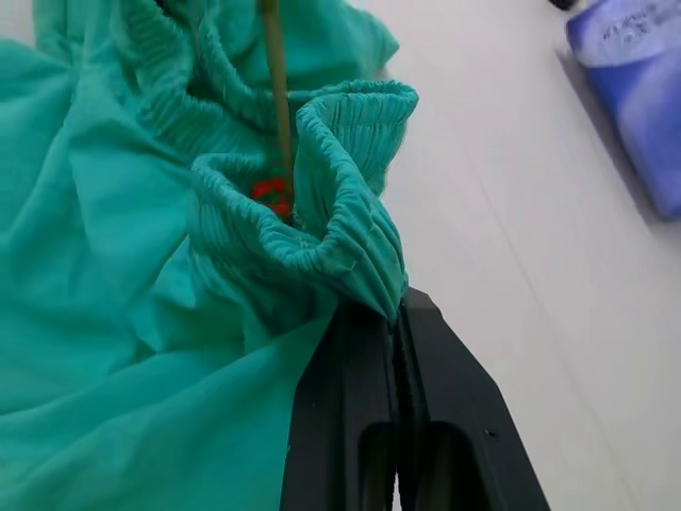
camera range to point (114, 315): 0.136 m
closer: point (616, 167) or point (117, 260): point (117, 260)
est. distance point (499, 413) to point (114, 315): 0.122 m
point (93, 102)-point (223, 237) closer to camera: point (223, 237)
